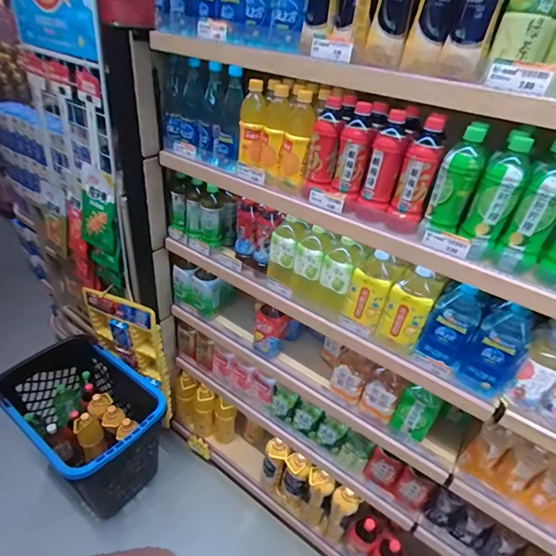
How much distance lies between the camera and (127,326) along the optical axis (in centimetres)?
132.8

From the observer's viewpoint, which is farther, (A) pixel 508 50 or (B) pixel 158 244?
(B) pixel 158 244

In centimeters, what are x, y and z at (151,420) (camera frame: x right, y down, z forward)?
(-42.9, 48.5, 126.1)

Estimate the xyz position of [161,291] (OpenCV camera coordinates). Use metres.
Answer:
(-0.419, 0.049, 1.345)

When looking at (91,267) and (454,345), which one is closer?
(454,345)

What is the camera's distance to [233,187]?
1.00 metres

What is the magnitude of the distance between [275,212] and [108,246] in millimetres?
580

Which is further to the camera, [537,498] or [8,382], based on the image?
[8,382]

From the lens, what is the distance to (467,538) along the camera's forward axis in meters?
1.03

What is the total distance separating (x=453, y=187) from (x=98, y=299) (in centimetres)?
116.6

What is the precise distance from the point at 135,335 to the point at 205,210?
0.57m

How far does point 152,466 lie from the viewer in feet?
4.72

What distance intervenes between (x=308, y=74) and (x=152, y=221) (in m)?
0.68

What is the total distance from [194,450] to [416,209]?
1.40m

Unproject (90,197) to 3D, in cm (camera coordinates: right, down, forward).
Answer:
(-57.6, -24.6, 115.2)

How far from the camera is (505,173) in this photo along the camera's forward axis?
0.64 metres

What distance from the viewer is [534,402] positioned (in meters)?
0.76

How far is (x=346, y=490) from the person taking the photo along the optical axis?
1233 millimetres

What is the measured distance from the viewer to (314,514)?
1380 millimetres

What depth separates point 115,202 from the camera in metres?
1.15

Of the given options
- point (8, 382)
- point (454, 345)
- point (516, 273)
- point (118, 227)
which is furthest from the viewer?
point (8, 382)

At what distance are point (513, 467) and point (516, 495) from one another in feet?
0.26

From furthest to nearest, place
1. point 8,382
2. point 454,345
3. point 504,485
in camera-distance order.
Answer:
point 8,382 → point 504,485 → point 454,345
